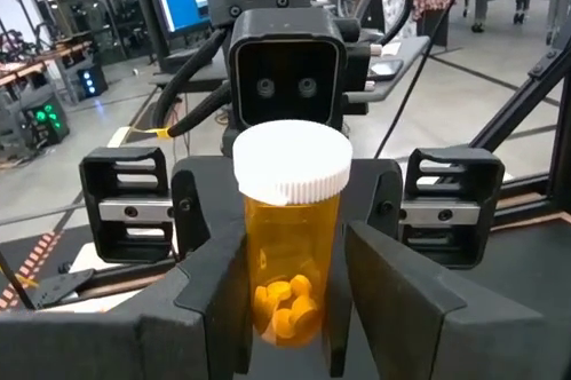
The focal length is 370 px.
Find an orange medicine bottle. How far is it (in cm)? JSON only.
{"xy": [292, 155], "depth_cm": 8.2}
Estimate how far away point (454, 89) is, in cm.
326.4
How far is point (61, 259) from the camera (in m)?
2.149
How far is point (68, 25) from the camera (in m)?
5.007
